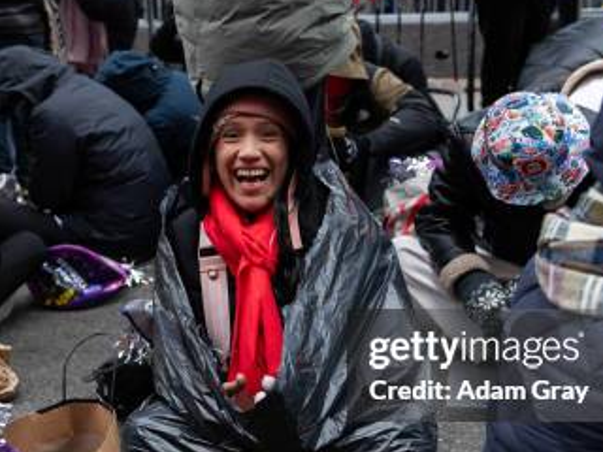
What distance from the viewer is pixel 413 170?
442 cm

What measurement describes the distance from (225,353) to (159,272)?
25 cm

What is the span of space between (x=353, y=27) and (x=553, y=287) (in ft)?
7.03

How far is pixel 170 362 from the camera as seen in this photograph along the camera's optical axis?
7.46 feet

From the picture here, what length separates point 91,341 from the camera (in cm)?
393

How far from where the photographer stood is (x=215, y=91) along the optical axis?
245cm

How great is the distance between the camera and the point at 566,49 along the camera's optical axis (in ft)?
12.7

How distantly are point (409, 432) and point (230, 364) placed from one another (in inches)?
15.9

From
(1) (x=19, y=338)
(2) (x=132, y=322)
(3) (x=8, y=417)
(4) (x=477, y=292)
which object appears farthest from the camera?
(1) (x=19, y=338)

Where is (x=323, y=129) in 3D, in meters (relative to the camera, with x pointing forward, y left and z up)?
(3.47, -0.07, 0.31)

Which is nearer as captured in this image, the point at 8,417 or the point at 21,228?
the point at 8,417

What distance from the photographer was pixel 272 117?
248 cm

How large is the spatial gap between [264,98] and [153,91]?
270 centimetres

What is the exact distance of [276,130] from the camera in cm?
248

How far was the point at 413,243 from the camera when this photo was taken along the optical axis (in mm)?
3682

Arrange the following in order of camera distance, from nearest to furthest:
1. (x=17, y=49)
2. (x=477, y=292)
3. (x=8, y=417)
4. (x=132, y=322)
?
1. (x=8, y=417)
2. (x=132, y=322)
3. (x=477, y=292)
4. (x=17, y=49)

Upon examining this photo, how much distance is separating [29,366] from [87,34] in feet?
11.0

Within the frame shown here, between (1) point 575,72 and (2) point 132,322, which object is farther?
(1) point 575,72

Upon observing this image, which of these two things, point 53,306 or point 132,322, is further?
point 53,306

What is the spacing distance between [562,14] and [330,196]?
5.37 meters

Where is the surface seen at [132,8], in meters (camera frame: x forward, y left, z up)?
(6.48, 1.03, 1.32)

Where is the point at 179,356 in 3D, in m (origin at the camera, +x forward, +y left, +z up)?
(2.26, 0.26, -0.28)

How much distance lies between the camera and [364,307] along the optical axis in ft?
7.63
